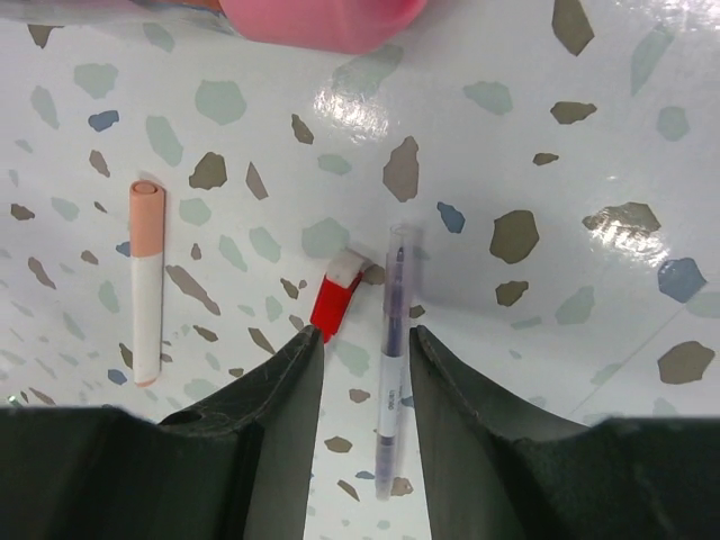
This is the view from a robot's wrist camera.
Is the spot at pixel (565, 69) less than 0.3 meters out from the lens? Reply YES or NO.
YES
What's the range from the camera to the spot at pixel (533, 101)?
around 11.8 centimeters
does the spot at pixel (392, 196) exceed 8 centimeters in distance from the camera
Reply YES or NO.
YES
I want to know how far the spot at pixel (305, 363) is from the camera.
around 10.8 centimeters
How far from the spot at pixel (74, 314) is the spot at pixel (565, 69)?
around 25.9 centimeters
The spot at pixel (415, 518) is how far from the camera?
around 24.1 centimeters
